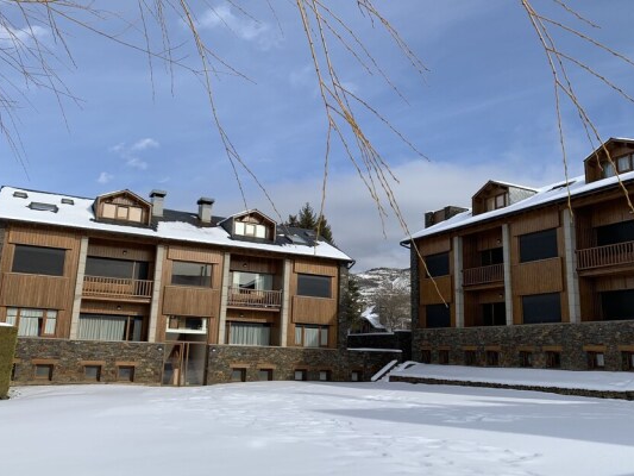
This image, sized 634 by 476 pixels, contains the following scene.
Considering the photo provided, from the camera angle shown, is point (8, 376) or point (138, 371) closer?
point (8, 376)

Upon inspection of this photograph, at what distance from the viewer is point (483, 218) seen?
27.3m

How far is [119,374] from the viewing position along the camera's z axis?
24.2 meters

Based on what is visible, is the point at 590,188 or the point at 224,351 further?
the point at 224,351

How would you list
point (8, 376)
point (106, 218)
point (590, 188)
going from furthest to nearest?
point (106, 218) > point (590, 188) > point (8, 376)

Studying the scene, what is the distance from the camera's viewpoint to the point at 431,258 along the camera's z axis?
101ft

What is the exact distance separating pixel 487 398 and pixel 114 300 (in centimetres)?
1686

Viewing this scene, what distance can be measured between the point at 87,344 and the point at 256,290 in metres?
8.49

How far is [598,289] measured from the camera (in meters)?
23.3

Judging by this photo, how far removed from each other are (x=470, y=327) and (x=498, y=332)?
74.4 inches

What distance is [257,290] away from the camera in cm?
2819

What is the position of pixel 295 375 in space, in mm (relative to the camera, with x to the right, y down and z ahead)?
(-1109, 7093, 27884)

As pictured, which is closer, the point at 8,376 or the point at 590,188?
the point at 8,376

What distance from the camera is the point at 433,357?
96.6 feet

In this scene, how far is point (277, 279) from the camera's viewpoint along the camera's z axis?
29488mm

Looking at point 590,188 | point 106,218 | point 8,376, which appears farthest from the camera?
point 106,218

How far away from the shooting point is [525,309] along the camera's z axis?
82.9 ft

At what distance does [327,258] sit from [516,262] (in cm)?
974

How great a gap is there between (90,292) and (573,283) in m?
21.3

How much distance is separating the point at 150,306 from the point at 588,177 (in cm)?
2090

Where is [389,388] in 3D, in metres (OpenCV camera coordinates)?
(2.98, 6.18, 22.20)

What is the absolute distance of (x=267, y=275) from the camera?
29.5 m

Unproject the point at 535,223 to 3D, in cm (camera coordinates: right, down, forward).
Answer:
(1015, -69, 2514)
